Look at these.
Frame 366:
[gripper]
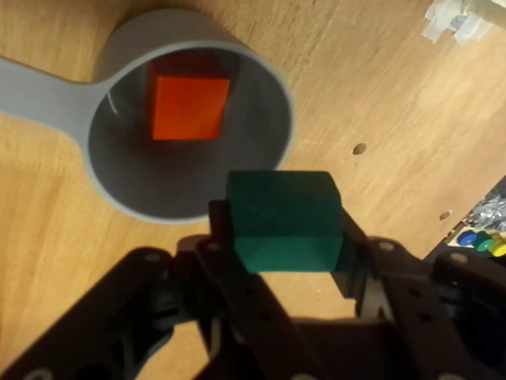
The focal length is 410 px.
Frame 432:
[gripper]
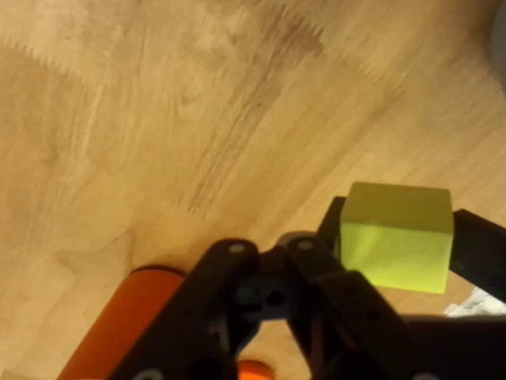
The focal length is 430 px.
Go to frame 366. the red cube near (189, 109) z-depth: 18.1cm.
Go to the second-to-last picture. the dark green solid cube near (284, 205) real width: 4.0cm.
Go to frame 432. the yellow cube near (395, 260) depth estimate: 13.6cm.
